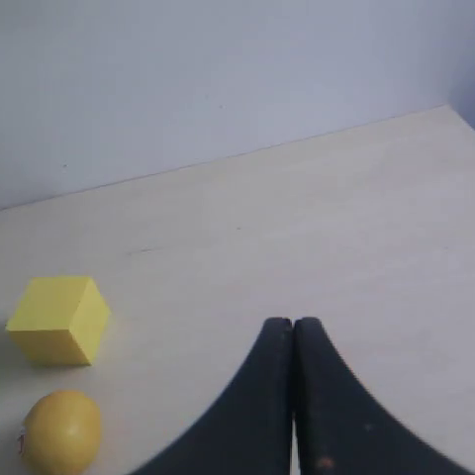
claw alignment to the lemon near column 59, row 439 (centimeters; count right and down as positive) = -16.8, 20.6
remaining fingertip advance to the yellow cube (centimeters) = 27.5
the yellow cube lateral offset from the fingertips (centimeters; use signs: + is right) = -20.1
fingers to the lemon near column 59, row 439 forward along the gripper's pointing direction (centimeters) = 18.4
